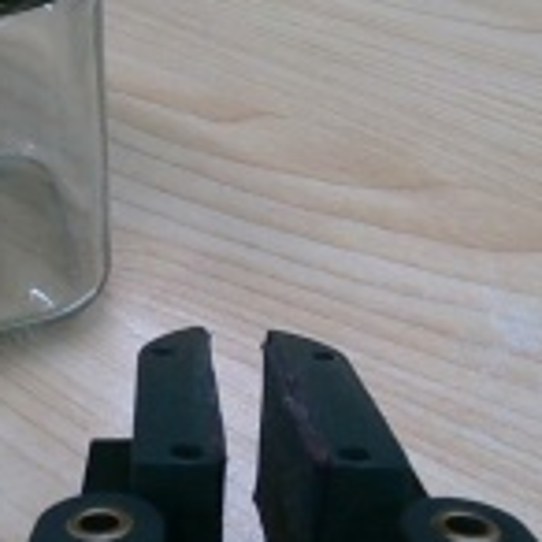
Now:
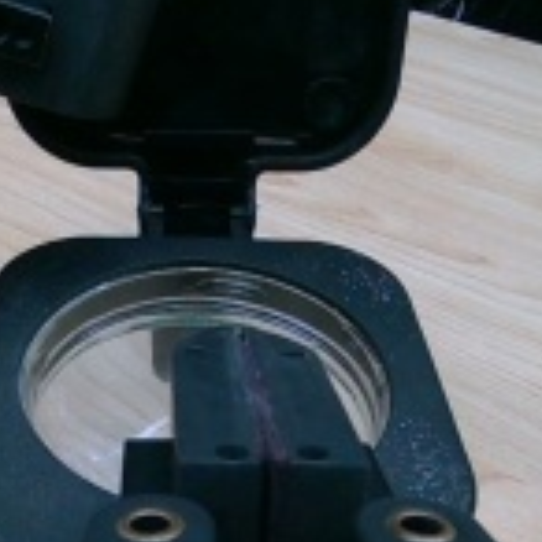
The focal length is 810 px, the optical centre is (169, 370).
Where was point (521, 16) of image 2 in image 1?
out of view
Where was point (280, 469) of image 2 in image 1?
on the gripper
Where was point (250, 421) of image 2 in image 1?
on the gripper
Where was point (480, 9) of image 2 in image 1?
out of view
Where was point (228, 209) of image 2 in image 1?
out of view
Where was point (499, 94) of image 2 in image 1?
out of view
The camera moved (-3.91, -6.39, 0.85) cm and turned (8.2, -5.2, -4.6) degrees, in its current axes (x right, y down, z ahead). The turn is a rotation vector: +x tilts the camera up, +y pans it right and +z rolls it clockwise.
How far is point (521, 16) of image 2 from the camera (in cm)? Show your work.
Match in image 1: out of view, so can't triangulate
Estimated depth ≈ 162.6 cm
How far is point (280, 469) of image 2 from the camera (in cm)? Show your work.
Match in image 1: it moves with the camera, so can't triangulate
Estimated depth ≈ 7.6 cm
